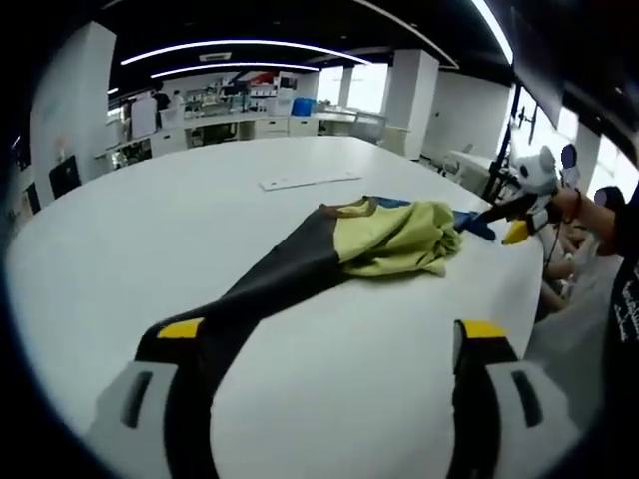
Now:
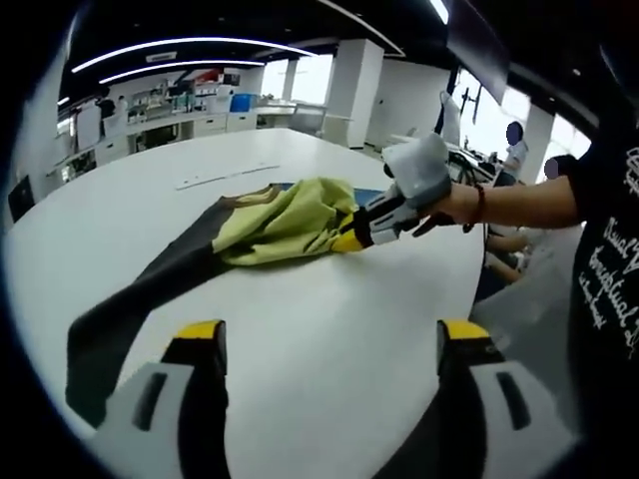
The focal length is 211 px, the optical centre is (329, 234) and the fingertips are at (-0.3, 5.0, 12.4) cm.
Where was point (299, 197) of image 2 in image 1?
[417, 217]
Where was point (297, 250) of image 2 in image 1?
[411, 266]
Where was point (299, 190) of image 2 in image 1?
[414, 210]
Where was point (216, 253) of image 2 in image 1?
[341, 264]
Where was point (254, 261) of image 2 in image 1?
[376, 273]
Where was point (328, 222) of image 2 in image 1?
[437, 241]
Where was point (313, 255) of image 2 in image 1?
[419, 271]
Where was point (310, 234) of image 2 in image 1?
[421, 251]
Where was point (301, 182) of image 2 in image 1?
[416, 203]
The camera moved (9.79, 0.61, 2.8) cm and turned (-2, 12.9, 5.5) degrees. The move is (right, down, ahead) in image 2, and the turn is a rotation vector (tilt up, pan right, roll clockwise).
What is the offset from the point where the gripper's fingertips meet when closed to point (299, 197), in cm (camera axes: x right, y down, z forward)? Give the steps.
Match in image 1: (417, 217)
Lens distortion: too large to triangulate
Depth ≈ 28.3 cm
Right of the camera ≈ -4.1 cm
Down from the camera ≈ -5.1 cm
From the fingertips = (right, down, depth) - fingertips = (-4.1, -5.1, 28.3) - (-0.3, 5.0, 12.4) = (-3.8, -10.1, 15.9) cm
Between the fingers? no
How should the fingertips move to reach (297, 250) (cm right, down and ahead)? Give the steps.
Match in image 1: (411, 266)
Lens distortion: too large to triangulate
Depth ≈ 27.4 cm
Right of the camera = (x - centre x) × depth / focal length = (297 - 329) × 27.4 / 211 = -4.2 cm
Down from the camera = (y - centre y) × depth / focal length = (250 - 234) × 27.4 / 211 = 2.1 cm
From the fingertips = (right, down, depth) - fingertips = (-4.2, 2.1, 27.4) - (-0.3, 5.0, 12.4) = (-3.9, -2.9, 15.0) cm
Between the fingers? no
